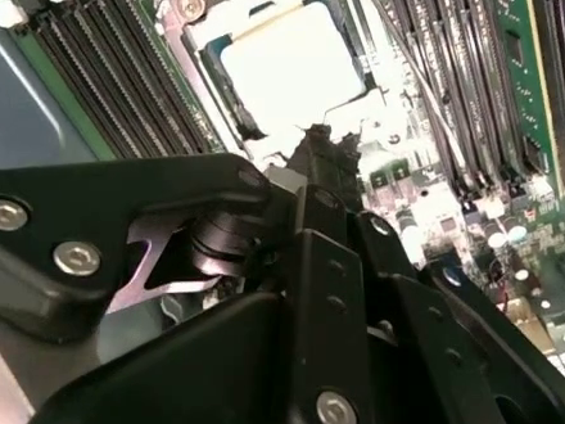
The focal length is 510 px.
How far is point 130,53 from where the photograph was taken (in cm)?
19.0

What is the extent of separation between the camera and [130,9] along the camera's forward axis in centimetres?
18.0

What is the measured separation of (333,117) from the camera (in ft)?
0.652

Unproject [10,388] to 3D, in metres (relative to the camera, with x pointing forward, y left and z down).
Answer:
(0.066, 0.035, 0.023)

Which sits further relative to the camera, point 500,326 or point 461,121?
point 461,121

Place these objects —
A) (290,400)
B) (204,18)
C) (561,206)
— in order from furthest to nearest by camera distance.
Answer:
1. (561,206)
2. (204,18)
3. (290,400)

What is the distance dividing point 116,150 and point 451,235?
0.157 metres

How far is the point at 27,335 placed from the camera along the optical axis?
0.231 feet

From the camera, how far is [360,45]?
0.187 metres

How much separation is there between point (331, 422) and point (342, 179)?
8.6 centimetres

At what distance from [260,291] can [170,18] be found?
13.0cm

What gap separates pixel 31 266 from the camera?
0.068 m

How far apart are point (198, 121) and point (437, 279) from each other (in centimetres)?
12.6

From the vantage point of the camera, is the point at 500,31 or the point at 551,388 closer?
the point at 551,388

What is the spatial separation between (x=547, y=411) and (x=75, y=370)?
0.078 metres

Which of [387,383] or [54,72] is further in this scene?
[54,72]

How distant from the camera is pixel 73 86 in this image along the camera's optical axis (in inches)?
7.69

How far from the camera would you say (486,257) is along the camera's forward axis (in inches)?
9.69

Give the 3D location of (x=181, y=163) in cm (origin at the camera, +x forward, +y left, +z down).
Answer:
(10.5, 2.1, -1.0)

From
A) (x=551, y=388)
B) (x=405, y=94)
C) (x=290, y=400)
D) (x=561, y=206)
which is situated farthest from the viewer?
(x=561, y=206)

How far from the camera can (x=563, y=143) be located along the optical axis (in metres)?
0.206

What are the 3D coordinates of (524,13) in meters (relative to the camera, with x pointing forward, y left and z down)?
(0.157, -0.076, -0.062)

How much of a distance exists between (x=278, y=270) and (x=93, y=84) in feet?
0.448
